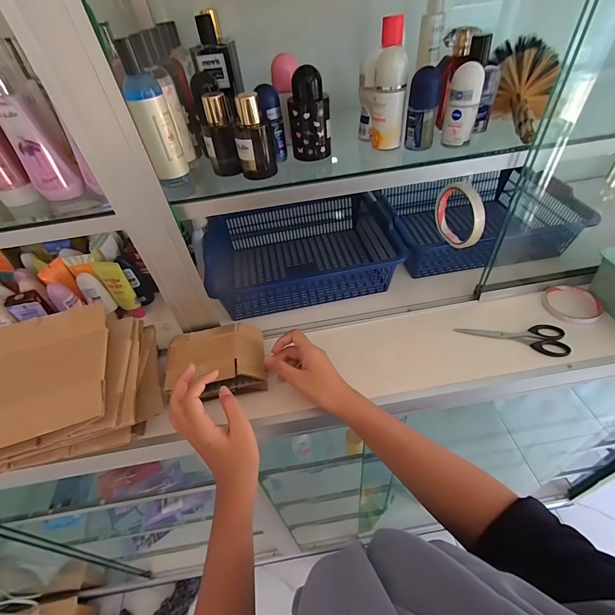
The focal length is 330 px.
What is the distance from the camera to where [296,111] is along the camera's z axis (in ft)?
1.327

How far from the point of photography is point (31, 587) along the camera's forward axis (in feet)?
3.325

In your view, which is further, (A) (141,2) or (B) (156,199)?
(A) (141,2)

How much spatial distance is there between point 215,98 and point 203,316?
28.4 cm

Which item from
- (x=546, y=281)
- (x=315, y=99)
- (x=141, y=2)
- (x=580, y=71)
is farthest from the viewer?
(x=580, y=71)

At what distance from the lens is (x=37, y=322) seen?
41.0cm

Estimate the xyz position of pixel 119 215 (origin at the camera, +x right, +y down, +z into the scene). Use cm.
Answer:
(-21.2, -10.4, 36.9)

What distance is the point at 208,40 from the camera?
0.461 m

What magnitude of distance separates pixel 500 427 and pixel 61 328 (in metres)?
1.356

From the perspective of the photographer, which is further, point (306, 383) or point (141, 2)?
point (141, 2)

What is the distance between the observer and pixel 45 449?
0.354 m

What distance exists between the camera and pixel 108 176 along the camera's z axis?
0.339 m

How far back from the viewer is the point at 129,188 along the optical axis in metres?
0.350

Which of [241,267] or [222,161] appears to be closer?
[222,161]

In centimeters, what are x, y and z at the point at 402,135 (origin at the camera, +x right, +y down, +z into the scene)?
(12.7, -23.1, 43.9)

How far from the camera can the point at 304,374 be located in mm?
429

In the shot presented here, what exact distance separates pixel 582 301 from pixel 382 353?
1.129 ft

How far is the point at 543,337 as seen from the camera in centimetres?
49.8

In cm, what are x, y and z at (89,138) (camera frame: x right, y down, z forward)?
(-21.1, -16.3, 31.6)

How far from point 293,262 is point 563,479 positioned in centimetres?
123.5

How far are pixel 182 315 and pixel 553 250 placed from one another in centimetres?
67.7

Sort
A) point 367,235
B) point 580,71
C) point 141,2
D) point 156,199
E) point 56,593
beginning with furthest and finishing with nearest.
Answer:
1. point 580,71
2. point 56,593
3. point 367,235
4. point 141,2
5. point 156,199

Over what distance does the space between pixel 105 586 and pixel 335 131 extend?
5.168 feet
